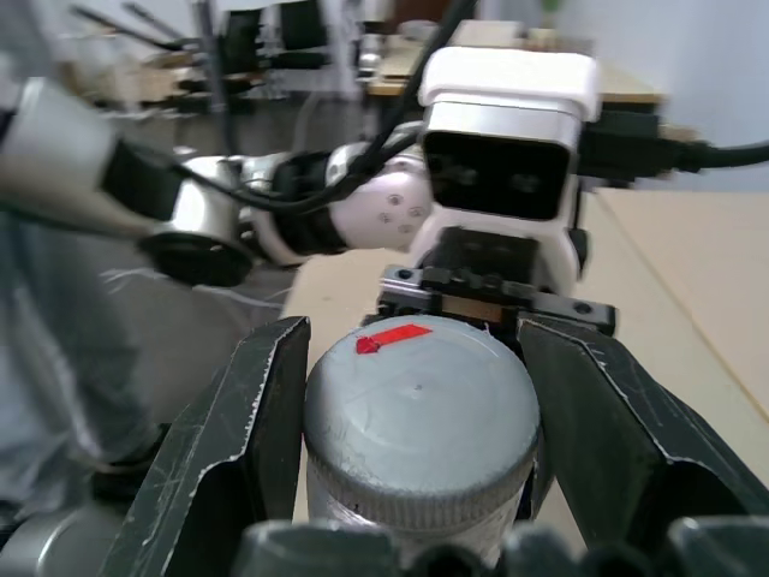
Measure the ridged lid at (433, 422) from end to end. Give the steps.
Physical span ≈ 4.2 cm
Opposite edges: (305, 422), (538, 422)
Span in the image = 538 − 305 = 233 px
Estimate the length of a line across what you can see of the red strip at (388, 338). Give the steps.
Physical span ≈ 1.6 cm
Opposite edges: (356, 348), (428, 328)
Span in the image = √((428 − 356)² + (348 − 328)²) = 75 px
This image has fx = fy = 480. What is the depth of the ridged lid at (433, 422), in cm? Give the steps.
Distance from the camera = focal length × physical span ÷ span in the image = 480 × 4.2 ÷ 233 = 8.7 cm
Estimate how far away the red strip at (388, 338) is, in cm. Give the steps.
Distance from the camera = focal length × physical span ÷ span in the image = 480 × 1.6 ÷ 75 = 10.2 cm
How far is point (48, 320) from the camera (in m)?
0.852
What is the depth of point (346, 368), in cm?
9.5
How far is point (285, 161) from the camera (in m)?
0.286
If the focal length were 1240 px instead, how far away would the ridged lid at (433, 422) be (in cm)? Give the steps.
Distance from the camera = focal length × physical span ÷ span in the image = 1240 × 4.2 ÷ 233 = 22.4 cm
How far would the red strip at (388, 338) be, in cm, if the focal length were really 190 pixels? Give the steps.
Distance from the camera = focal length × physical span ÷ span in the image = 190 × 1.6 ÷ 75 = 4.1 cm
